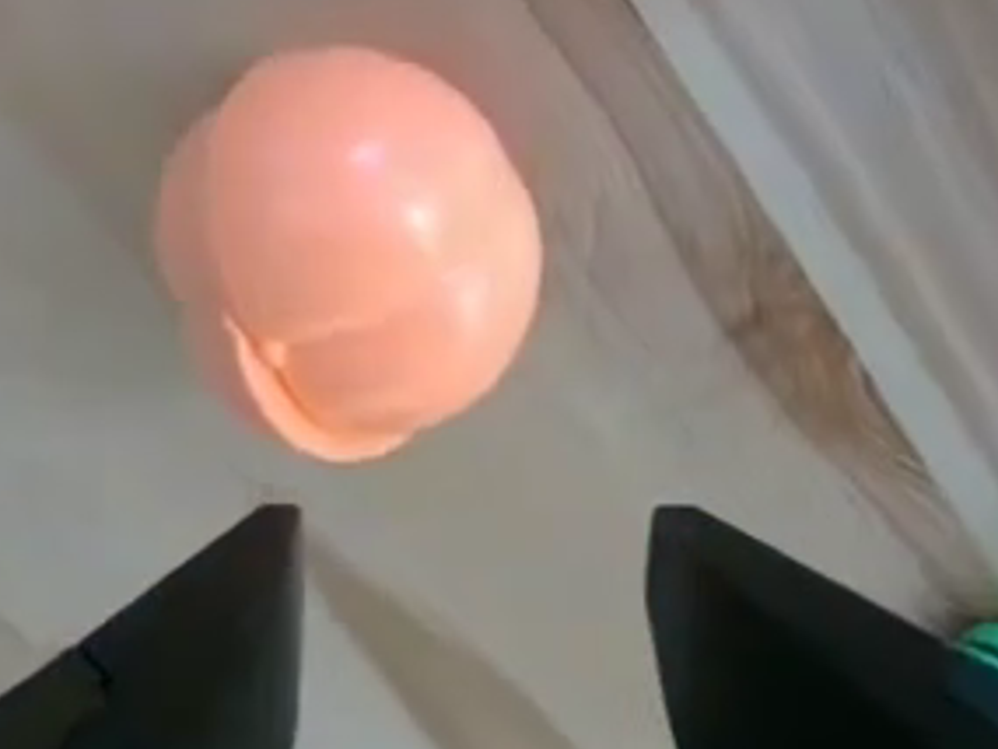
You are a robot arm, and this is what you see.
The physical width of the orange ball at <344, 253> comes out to 0.048 m.
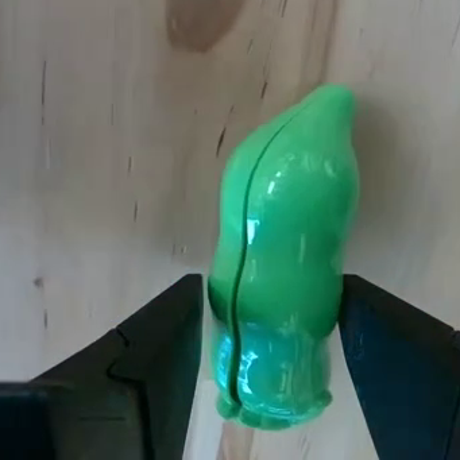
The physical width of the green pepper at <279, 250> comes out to 0.026 m.
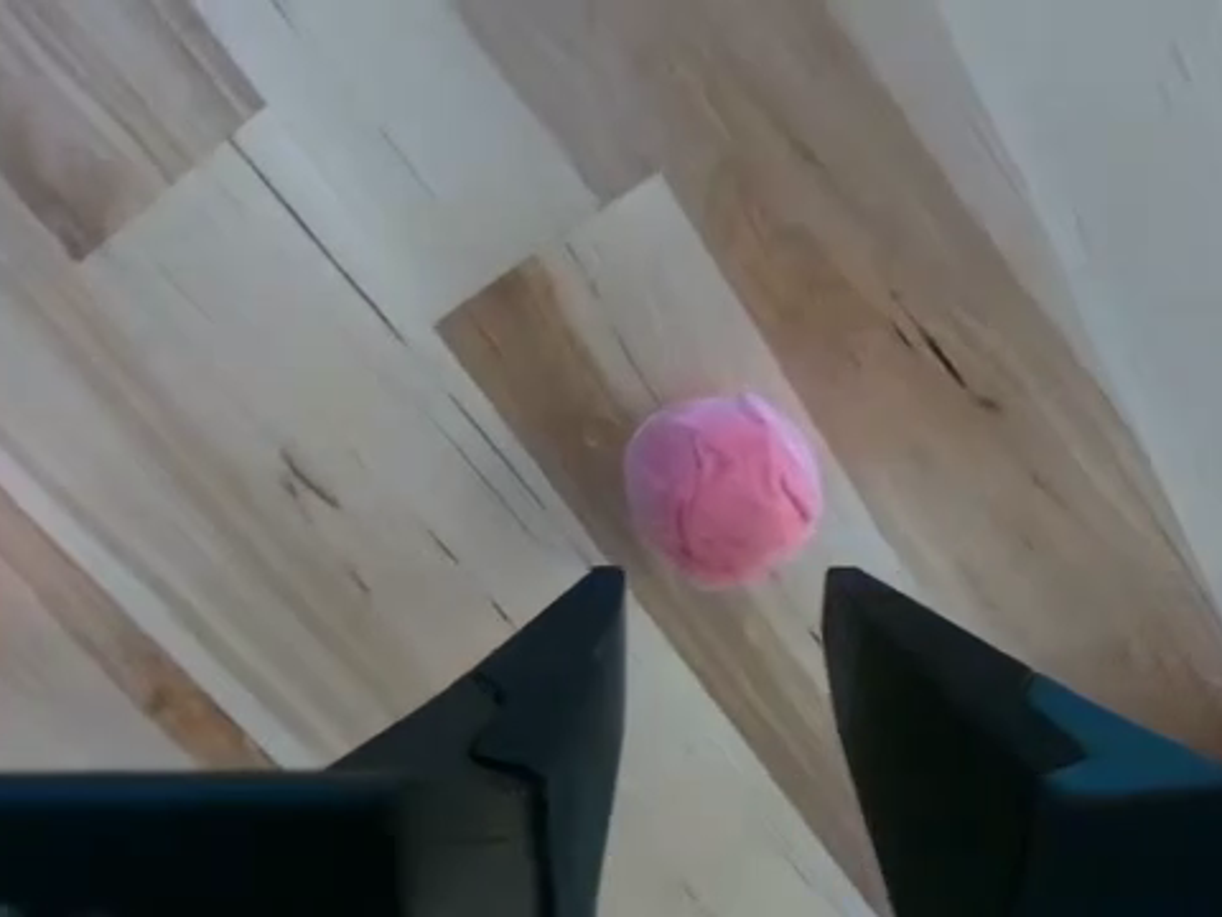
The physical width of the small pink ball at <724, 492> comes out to 0.030 m.
